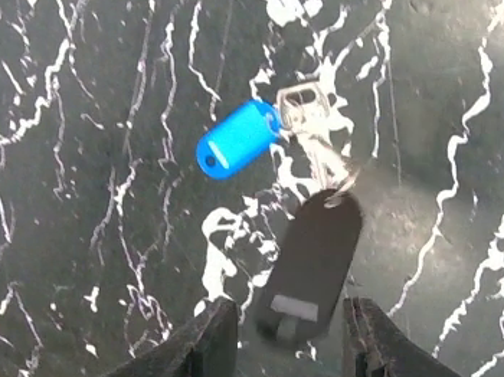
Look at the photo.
Q: To pass between the dark key near <333, 216> and the blue key near <249, 130> without going around either, which side of the blue key near <249, 130> should the fingers skim past, left or right?
A: right
Q: A card covers exactly one half of the image, right or left. Which half must it be if the dark key near <333, 216> is showing?
A: left
